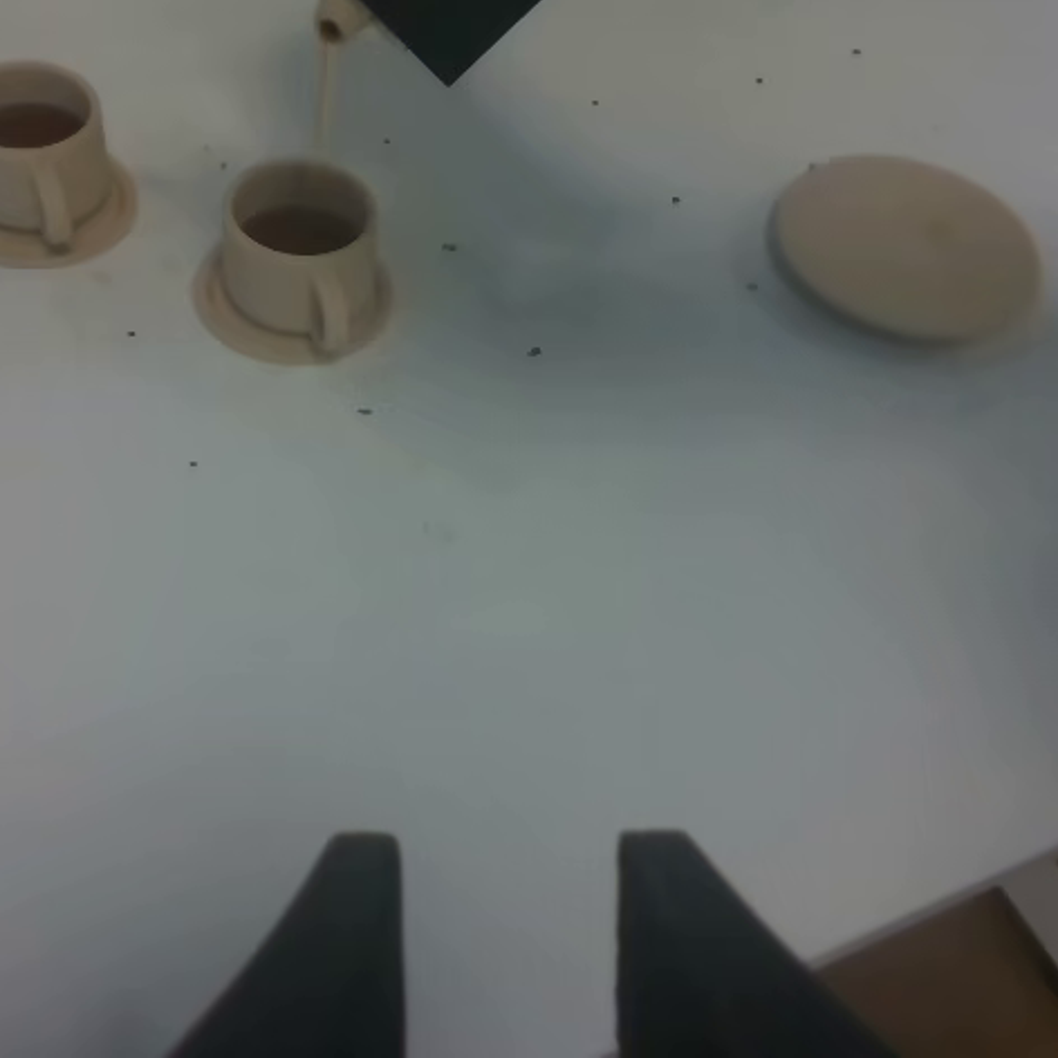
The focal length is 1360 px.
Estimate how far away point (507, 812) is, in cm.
37.5
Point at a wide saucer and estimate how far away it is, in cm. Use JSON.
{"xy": [908, 247], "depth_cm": 54.2}
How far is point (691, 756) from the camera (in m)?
0.39
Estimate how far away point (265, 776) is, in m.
0.37
